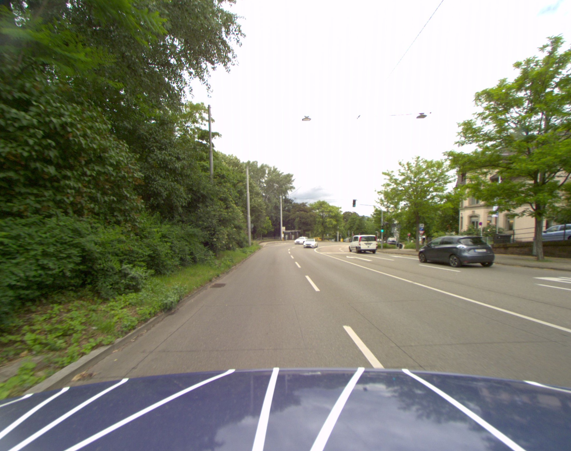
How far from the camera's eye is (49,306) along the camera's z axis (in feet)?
13.1

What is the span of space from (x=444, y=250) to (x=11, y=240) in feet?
49.7

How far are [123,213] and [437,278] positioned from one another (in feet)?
35.8

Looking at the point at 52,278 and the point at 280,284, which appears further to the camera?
the point at 280,284

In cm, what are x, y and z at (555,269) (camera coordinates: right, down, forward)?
(1118, 185, 1079)

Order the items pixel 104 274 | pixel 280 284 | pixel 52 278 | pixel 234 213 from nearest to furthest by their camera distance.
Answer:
pixel 52 278, pixel 104 274, pixel 280 284, pixel 234 213

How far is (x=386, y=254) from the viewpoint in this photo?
24.6 meters

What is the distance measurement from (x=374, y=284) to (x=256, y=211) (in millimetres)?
29510

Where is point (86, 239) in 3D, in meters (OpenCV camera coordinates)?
(-3.81, 0.27, 4.66)

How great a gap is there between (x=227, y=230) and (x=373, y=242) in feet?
50.8

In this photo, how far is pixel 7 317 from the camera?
3.16 m

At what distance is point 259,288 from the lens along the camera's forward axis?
8451 mm

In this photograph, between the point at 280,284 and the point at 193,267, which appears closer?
the point at 280,284

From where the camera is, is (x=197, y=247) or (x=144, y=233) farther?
(x=197, y=247)

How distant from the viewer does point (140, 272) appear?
20.4 ft

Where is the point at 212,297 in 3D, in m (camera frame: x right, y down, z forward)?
(-2.17, 2.15, 7.24)

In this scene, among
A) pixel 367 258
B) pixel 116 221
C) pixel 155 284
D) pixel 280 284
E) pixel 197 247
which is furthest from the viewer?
pixel 367 258

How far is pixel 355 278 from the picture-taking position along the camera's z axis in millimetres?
10341

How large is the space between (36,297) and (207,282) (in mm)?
4998

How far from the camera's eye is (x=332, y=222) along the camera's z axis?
70.0m

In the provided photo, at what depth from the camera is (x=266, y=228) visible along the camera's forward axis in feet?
205

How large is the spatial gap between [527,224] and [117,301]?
40059mm

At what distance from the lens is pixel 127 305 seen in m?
4.91
